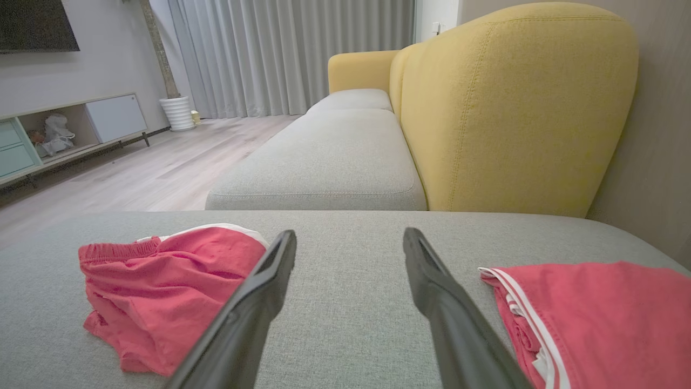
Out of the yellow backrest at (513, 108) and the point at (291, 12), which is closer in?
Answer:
The yellow backrest at (513, 108) is closer.
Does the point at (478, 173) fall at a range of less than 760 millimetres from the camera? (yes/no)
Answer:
yes
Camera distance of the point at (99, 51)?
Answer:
I'd estimate 236.6 centimetres.
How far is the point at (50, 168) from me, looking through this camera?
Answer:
Roughly 208.1 centimetres.
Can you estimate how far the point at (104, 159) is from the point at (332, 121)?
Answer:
238.9 centimetres or so.
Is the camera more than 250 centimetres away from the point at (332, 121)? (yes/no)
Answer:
no
